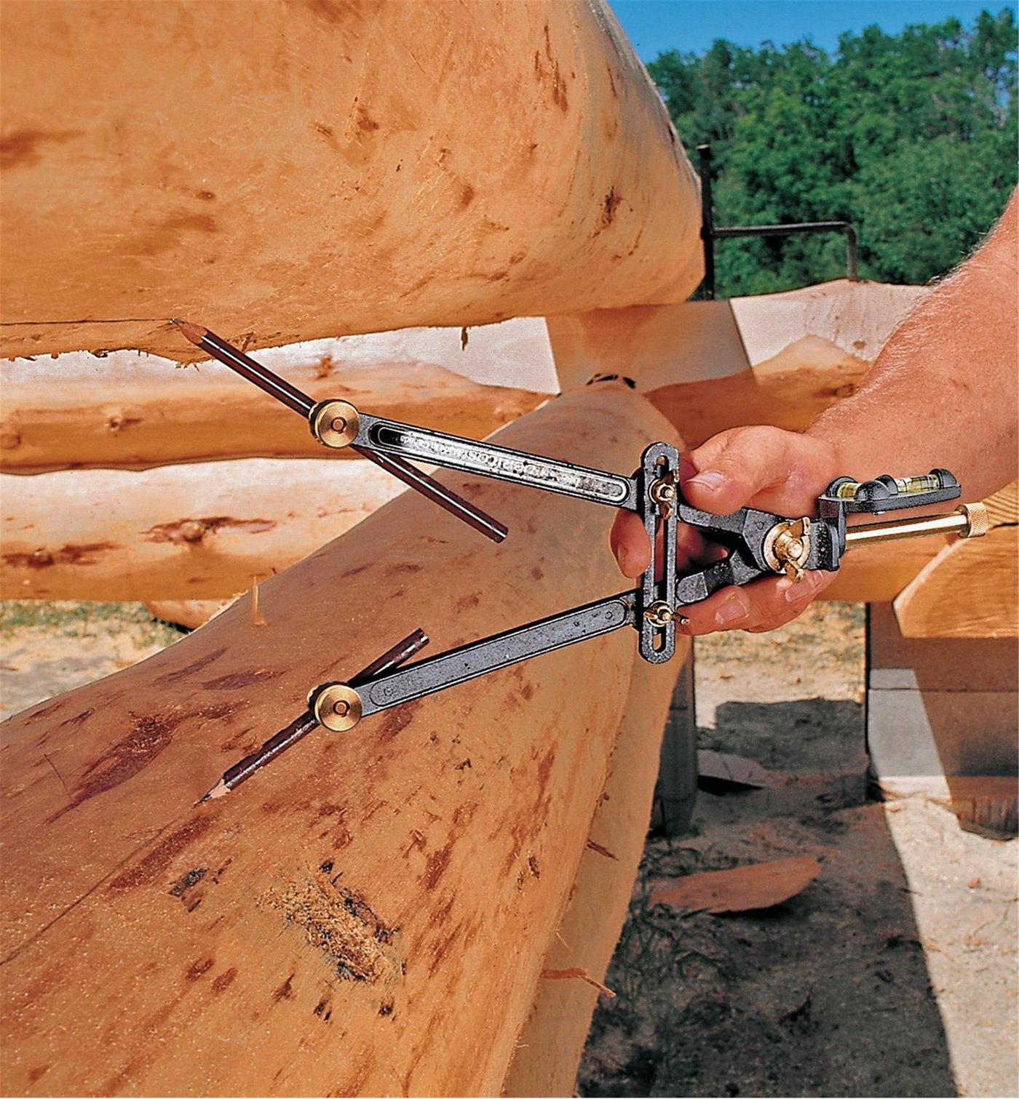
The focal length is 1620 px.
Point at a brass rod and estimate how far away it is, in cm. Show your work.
Location: (922, 526)
Edges: (846, 537), (986, 518)
Span in pixels = sqrt((986 - 846)^2 + (537 - 518)^2) = 141 px
Real span: about 6.4 cm
Depth = focal length * real span / span in pixels = 1620 * 6.4 / 141 = 73.5 cm
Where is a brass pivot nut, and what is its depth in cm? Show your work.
Location: (788, 546)
Edges: (786, 575), (794, 518)
Span in pixels = sqrt((794 - 786)^2 + (575 - 518)^2) = 58 px
Real span: about 2.5 cm
Depth = focal length * real span / span in pixels = 1620 * 2.5 / 58 = 69.8 cm
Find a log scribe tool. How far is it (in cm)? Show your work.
Location: (597, 486)
Edges: (207, 793), (987, 518)
Span in pixels = sqrt((987 - 207)^2 + (793 - 518)^2) = 827 px
Real span: about 35.1 cm
Depth = focal length * real span / span in pixels = 1620 * 35.1 / 827 = 68.8 cm
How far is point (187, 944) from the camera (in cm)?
56.2
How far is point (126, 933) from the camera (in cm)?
55.6
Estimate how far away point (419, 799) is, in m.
0.672
